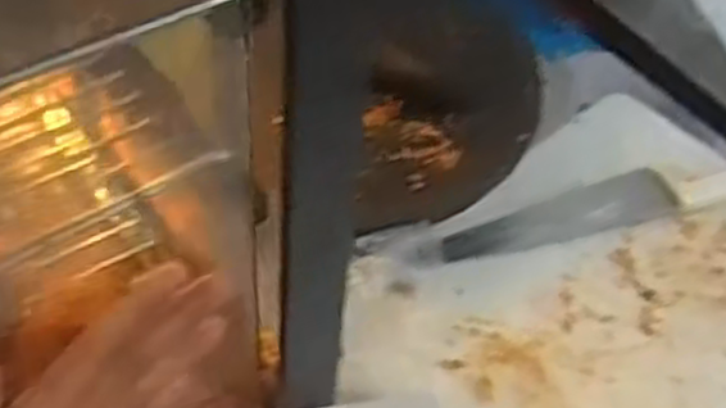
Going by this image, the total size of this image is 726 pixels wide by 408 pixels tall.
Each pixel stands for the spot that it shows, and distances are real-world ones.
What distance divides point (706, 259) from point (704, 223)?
35mm

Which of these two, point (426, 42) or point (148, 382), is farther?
point (426, 42)

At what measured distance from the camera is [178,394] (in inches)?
19.79

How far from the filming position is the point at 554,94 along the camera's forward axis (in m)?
1.051

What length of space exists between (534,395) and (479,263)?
0.112 metres

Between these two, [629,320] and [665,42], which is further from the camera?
[665,42]

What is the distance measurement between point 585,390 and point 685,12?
19.71 inches

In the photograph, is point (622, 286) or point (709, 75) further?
point (709, 75)

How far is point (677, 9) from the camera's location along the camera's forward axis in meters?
1.097

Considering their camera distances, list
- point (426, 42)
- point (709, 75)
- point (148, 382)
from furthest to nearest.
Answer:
1. point (709, 75)
2. point (426, 42)
3. point (148, 382)

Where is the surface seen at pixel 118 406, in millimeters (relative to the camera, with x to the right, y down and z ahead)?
(-106, 88, 434)

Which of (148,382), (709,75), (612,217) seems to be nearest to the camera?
(148,382)

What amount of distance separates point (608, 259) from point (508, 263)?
0.085 meters

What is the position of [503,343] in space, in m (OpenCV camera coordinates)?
(0.104, 0.104, 0.772)

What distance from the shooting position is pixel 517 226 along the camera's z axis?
82.3cm

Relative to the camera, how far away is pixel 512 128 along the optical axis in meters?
0.881

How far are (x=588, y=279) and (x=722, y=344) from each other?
11.1 cm

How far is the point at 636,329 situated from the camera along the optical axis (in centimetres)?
80.2

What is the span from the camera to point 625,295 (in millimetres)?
820

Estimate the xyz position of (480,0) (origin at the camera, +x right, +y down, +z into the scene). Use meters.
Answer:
(0.102, -0.178, 0.904)

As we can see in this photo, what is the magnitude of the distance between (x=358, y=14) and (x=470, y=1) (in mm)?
129

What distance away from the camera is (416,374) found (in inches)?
29.37

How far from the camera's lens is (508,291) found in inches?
31.60
